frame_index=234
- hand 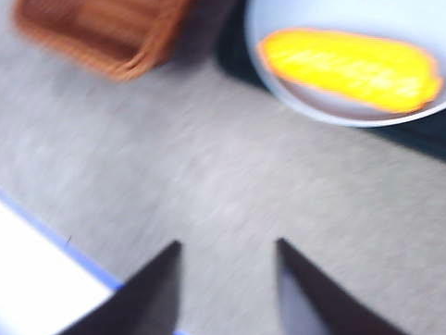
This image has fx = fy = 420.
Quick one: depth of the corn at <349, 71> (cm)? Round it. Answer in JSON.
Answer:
{"answer_cm": 30}
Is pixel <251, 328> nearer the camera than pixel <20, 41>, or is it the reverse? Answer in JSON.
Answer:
{"answer": "pixel <251, 328>"}
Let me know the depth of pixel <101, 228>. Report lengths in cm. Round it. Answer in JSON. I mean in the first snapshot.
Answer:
{"answer_cm": 41}
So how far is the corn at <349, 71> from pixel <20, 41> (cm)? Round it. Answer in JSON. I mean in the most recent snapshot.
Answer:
{"answer_cm": 41}
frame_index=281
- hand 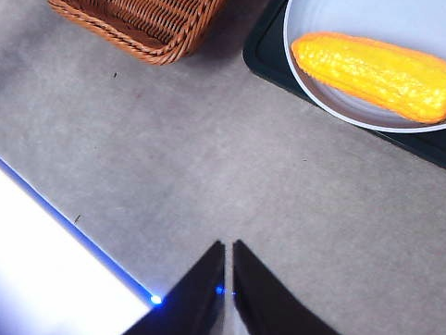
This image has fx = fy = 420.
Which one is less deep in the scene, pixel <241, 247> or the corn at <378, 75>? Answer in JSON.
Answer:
{"answer": "pixel <241, 247>"}
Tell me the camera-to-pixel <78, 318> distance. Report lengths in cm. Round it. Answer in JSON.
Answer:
{"answer_cm": 40}
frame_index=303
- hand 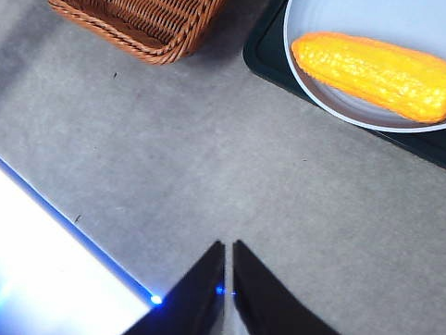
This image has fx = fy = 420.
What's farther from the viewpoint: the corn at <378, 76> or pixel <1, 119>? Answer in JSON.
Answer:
{"answer": "pixel <1, 119>"}
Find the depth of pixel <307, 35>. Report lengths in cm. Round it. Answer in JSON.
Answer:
{"answer_cm": 35}
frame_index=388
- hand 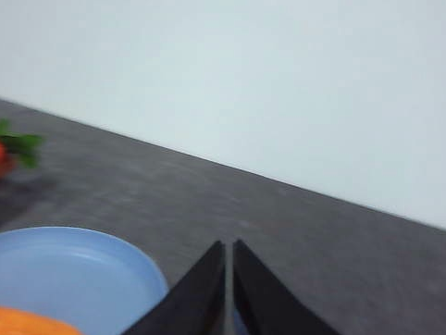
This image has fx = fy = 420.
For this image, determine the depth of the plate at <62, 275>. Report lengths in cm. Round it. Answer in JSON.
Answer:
{"answer_cm": 41}
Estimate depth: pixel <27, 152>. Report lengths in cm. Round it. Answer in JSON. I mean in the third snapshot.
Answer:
{"answer_cm": 48}
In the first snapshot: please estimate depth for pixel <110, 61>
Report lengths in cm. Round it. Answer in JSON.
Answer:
{"answer_cm": 36}
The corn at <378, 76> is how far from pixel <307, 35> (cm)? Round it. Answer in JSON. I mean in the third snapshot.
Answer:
{"answer_cm": 8}
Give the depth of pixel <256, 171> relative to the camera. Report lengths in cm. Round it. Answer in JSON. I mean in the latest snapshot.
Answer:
{"answer_cm": 74}
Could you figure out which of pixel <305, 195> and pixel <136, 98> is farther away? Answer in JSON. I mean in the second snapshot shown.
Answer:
{"answer": "pixel <136, 98>"}
